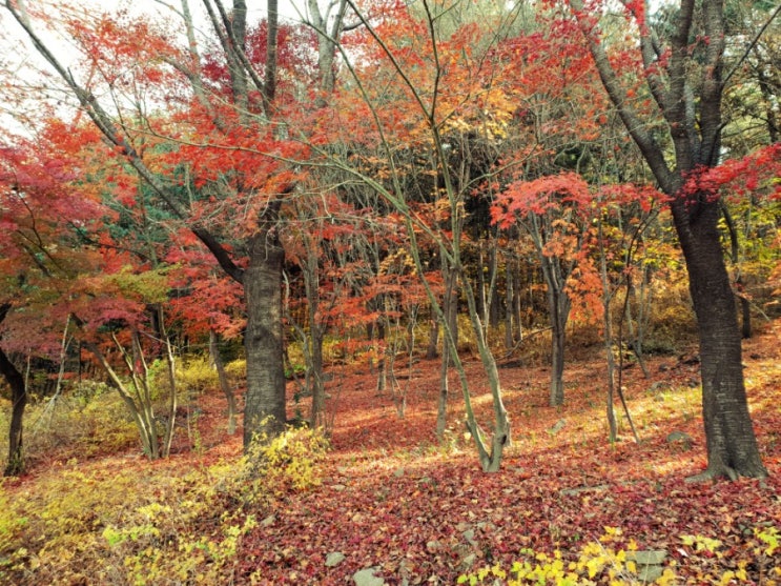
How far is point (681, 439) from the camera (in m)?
6.059
